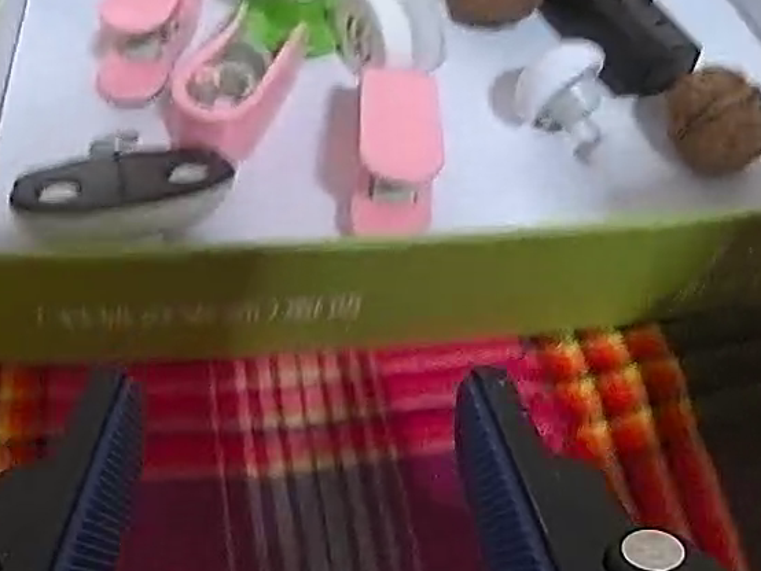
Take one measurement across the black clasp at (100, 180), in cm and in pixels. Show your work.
True span ≈ 4.3 cm
Edges: (10, 201), (217, 153)
Span in pixels = √((217 − 10)² + (201 − 153)²) = 212 px
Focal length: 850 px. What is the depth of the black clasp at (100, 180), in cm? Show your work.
Depth = focal length × true span ÷ span in pixels = 850 × 4.3 ÷ 212 = 17.2 cm
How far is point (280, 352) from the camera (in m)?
0.161
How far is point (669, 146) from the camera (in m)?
0.212
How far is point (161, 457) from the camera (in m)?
0.147
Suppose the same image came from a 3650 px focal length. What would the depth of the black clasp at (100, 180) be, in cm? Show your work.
Depth = focal length × true span ÷ span in pixels = 3650 × 4.3 ÷ 212 = 74.0 cm
